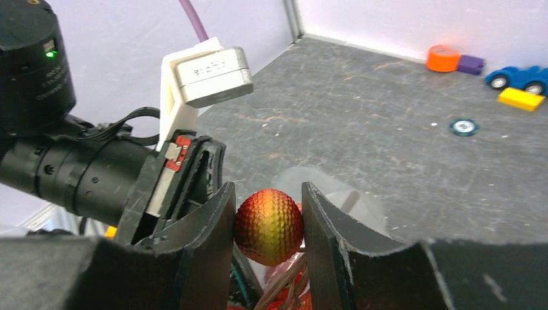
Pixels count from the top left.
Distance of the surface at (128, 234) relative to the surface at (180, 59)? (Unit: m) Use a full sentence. Measured point to point, the surface at (180, 59) and the surface at (128, 234) are 0.101m apart.
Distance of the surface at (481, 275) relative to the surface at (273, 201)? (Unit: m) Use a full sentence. Measured point to point, the surface at (273, 201) and the surface at (481, 275) are 0.101m apart.
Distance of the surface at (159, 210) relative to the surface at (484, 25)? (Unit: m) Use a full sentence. Measured point to point, the surface at (484, 25) and the surface at (159, 210) are 0.609m apart.
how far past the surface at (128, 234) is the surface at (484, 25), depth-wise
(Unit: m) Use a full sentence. The range offset of the surface at (484, 25) beyond the surface at (128, 234) is 0.335m.
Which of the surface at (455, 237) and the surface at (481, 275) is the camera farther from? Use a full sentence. Of the two, the surface at (455, 237) and the surface at (481, 275), the farther is the surface at (455, 237).
